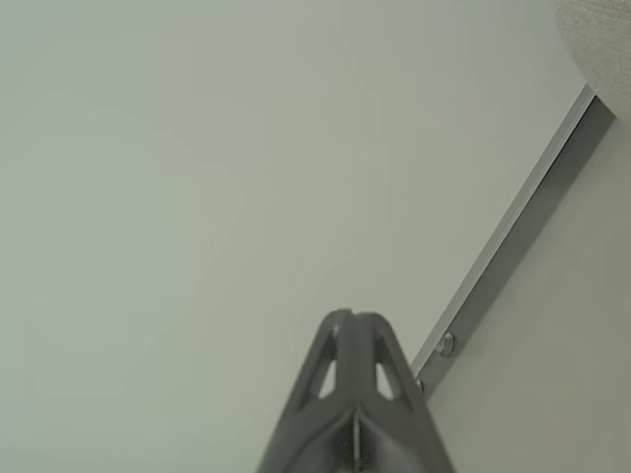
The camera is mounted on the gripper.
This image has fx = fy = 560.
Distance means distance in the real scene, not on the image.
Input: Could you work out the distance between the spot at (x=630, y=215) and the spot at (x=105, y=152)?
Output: approx. 59.0 centimetres
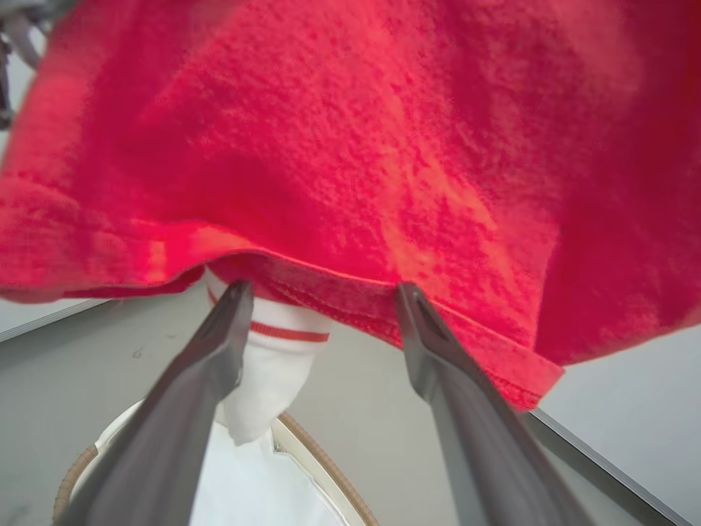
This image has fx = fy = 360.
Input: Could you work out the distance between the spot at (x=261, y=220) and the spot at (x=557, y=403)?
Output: approx. 66.2 centimetres
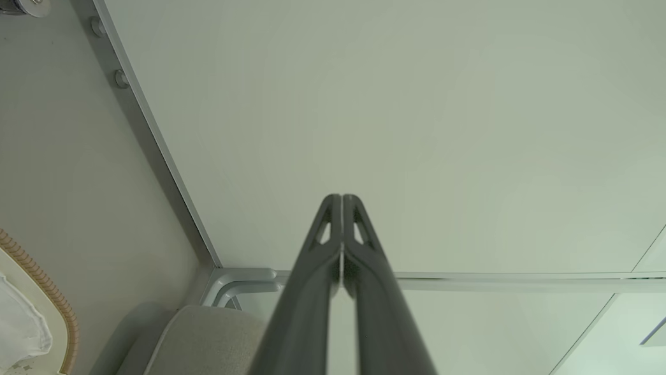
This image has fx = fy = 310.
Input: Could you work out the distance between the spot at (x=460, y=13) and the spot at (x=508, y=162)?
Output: approx. 30.1 centimetres
